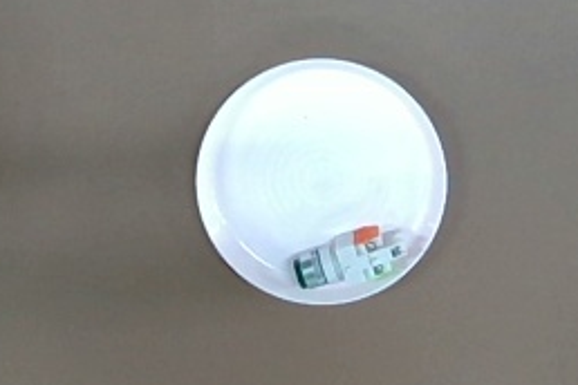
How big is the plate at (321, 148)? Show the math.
Real size ≈ 18.4 cm
Edges: (198, 181), (446, 181)
Size in pixels = 446 − 198 = 248 px
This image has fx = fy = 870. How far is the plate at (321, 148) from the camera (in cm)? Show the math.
Depth = focal length × real size / size in pixels = 870 × 18.4 / 248 = 64.5 cm
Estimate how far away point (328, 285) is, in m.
0.643
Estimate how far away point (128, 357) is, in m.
0.681
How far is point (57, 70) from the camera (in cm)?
65.2
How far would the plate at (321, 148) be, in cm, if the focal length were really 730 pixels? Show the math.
Depth = focal length × real size / size in pixels = 730 × 18.4 / 248 = 54.2 cm
